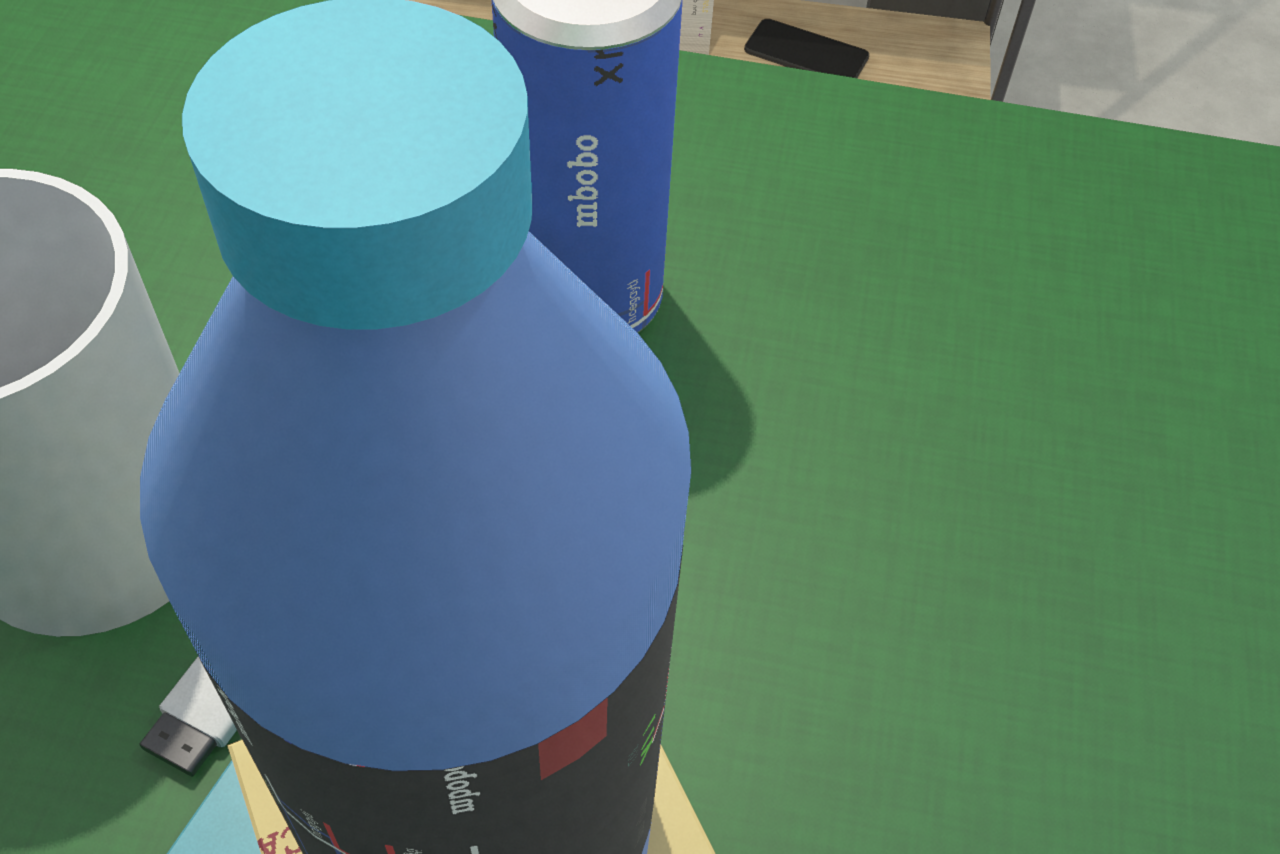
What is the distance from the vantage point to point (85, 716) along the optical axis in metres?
0.379

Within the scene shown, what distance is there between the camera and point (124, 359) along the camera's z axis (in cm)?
33.3

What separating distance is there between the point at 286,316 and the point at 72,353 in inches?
8.43

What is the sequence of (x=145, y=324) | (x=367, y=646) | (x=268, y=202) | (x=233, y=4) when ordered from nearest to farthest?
(x=268, y=202), (x=367, y=646), (x=145, y=324), (x=233, y=4)

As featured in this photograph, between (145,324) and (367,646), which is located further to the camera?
(145,324)

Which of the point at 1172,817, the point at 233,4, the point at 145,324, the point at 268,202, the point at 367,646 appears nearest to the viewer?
the point at 268,202

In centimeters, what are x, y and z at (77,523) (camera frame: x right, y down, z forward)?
(-14.7, 2.5, 35.2)

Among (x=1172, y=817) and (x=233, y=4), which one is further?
(x=233, y=4)

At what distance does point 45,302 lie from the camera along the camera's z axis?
15.26 inches

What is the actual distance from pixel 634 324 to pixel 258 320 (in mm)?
328

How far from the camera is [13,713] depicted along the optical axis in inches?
14.91

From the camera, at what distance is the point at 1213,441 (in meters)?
0.447

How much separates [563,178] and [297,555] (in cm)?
27.1

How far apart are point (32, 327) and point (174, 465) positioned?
0.918 ft

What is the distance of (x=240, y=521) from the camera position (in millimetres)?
139

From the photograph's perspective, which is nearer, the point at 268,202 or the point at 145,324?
the point at 268,202

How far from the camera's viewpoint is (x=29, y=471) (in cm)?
32.9

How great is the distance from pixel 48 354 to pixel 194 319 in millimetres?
66

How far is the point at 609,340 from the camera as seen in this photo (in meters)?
0.151

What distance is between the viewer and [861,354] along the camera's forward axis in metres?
0.464

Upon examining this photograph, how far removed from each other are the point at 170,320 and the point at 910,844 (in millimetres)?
296

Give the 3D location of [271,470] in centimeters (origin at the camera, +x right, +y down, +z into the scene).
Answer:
(-3.7, 0.4, 13.4)

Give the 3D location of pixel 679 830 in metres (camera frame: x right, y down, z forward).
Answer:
(0.008, 0.079, 0.264)
